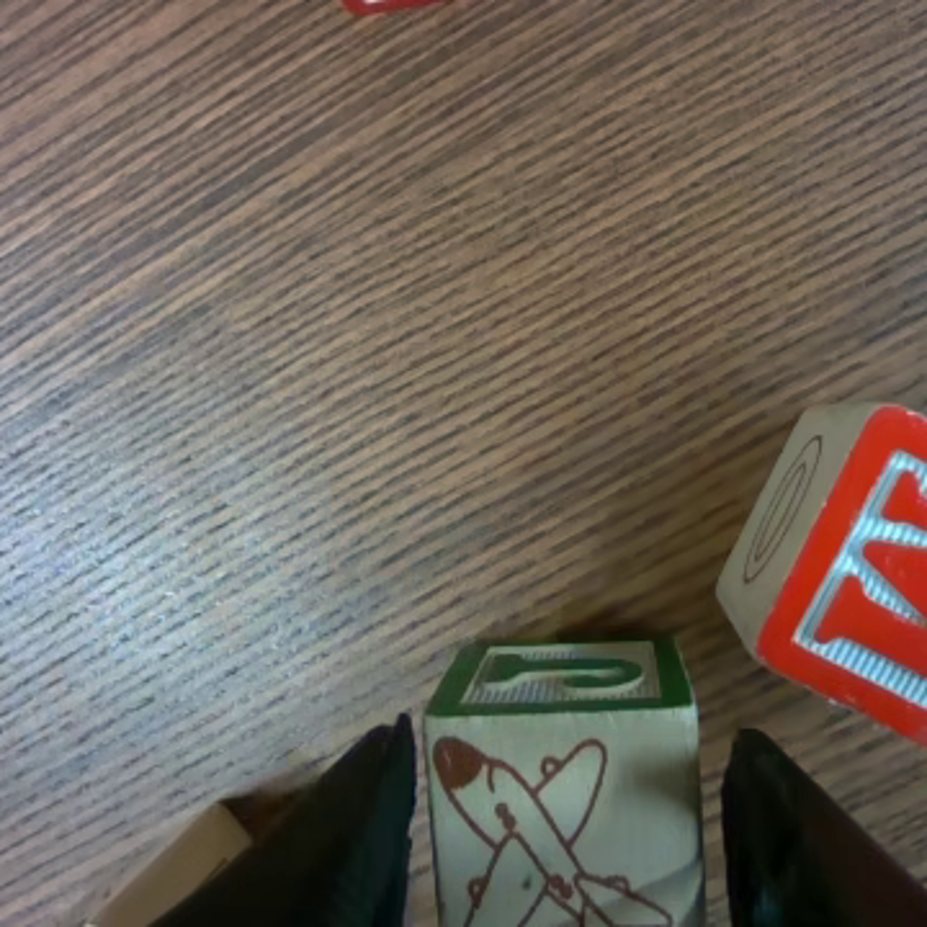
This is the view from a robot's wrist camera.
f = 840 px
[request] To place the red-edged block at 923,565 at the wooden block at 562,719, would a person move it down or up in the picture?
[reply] Down.
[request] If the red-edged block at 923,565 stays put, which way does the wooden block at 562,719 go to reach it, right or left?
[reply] Right.
